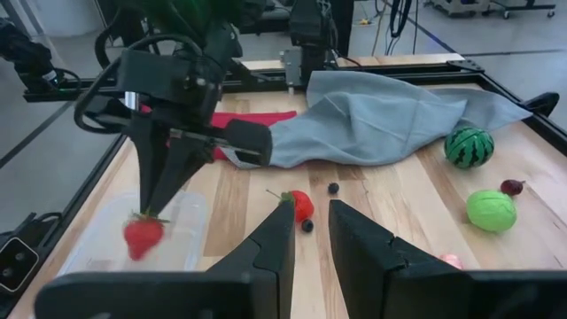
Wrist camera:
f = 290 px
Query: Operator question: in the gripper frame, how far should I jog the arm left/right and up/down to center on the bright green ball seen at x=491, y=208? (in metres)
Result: 0.227m right; 0.111m down
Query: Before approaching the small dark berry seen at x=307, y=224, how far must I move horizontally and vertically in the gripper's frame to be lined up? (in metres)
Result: 0.017m right; 0.140m down
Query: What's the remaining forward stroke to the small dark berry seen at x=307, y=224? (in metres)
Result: 0.206m
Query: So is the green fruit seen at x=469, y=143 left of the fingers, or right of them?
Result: Right
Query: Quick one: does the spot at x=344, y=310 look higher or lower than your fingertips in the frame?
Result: Lower
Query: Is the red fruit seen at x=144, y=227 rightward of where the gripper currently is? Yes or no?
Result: No
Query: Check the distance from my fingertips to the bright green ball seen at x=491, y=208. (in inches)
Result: 12.5in
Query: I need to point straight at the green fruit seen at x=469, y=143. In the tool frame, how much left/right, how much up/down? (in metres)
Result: 0.245m right; 0.059m down
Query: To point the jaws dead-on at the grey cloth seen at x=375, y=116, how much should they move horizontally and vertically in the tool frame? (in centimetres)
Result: 14.5cm right; 4.6cm down
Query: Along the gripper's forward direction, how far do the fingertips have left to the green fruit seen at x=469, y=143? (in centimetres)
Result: 28.4cm
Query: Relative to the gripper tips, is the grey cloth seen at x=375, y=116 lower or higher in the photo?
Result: Higher
